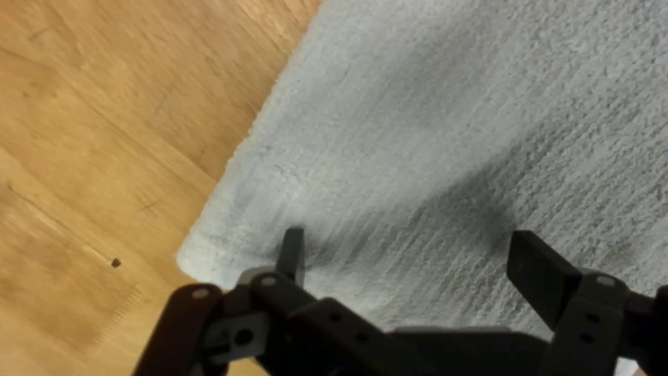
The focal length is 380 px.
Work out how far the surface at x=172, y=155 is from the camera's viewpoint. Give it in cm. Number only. 17.9
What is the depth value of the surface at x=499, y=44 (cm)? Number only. 14.2
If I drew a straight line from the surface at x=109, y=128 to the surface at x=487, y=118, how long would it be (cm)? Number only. 16.6
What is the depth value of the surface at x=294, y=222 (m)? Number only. 0.172
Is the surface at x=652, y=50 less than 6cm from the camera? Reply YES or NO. NO.
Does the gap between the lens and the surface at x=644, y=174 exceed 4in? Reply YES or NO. YES.
